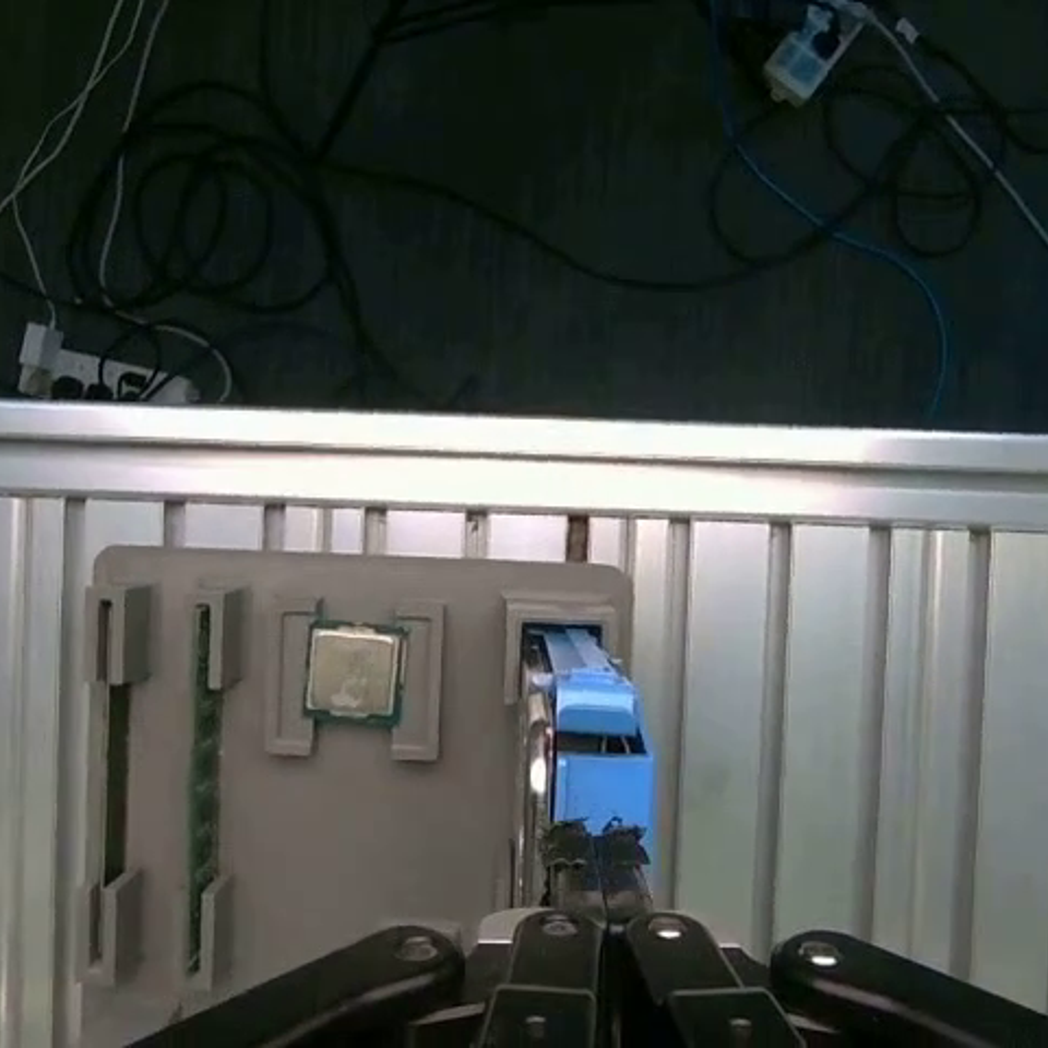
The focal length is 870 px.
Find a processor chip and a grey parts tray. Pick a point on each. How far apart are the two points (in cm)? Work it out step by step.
Processor chip: pixel (354, 660), depth ≈ 31.9 cm
Grey parts tray: pixel (306, 715), depth ≈ 32.2 cm
Offset in the image plane ≈ 2.8 cm
Depth offset = 32.2 − 31.9 = 0.3 cm
Total distance = √(offset in the image plane² + depth offset²) = √(2.8² + 0.3²) = 2.8 cm
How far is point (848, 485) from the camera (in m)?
0.339
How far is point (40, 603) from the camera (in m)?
0.338
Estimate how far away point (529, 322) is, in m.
1.152
